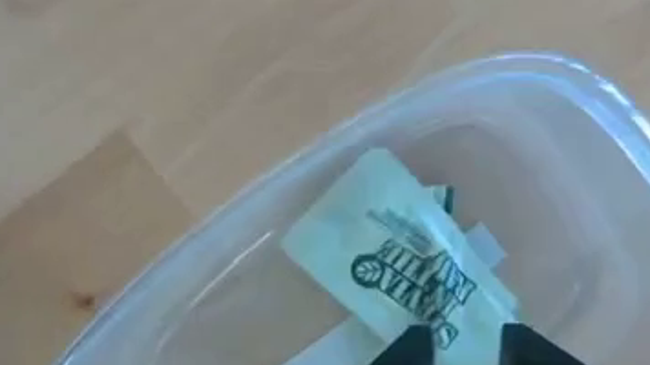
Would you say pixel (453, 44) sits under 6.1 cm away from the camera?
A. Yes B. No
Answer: B. No
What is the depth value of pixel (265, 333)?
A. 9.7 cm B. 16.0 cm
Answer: B. 16.0 cm
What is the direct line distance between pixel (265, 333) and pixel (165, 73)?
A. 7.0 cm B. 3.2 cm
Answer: A. 7.0 cm
